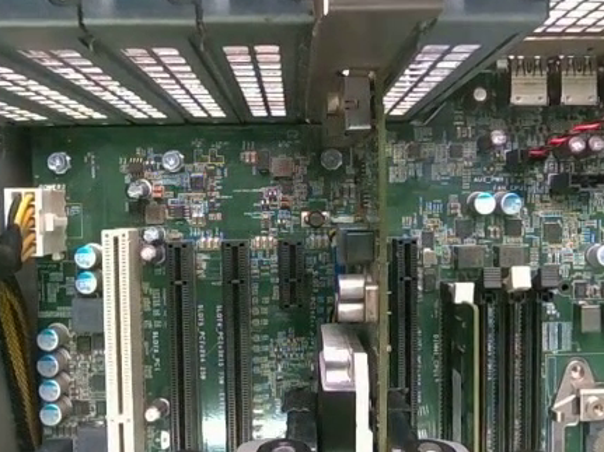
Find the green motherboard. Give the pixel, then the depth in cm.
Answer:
<244, 205>, 20 cm
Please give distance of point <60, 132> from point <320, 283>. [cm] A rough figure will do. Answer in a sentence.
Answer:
The estimated distance from point <320, 283> to point <60, 132> is 11 cm.
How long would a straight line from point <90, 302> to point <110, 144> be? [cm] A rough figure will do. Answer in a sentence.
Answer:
In the real scene, point <90, 302> and point <110, 144> are separated by 6 cm, point to point.
